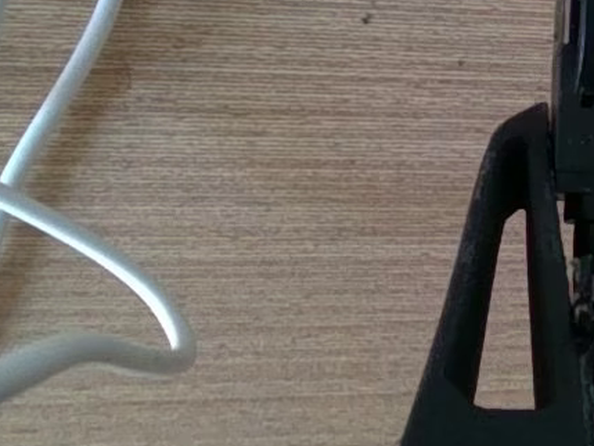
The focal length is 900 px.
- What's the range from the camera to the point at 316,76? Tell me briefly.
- The point at 316,76 lies at roughly 0.148 meters from the camera.
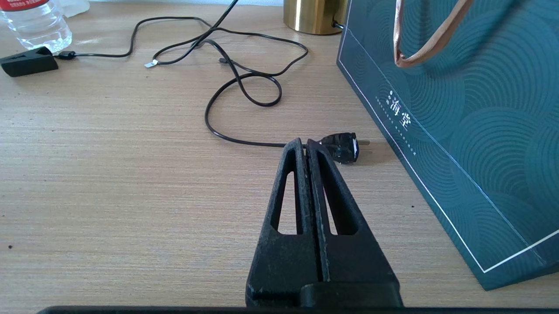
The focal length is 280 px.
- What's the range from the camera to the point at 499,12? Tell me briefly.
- The point at 499,12 lies at roughly 0.167 meters from the camera.
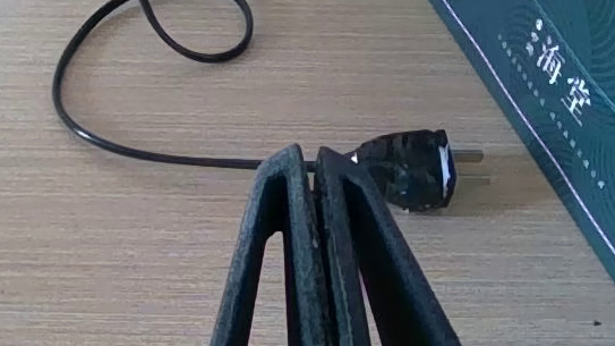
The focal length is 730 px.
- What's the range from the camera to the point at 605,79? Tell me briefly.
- The point at 605,79 lies at roughly 0.267 meters from the camera.
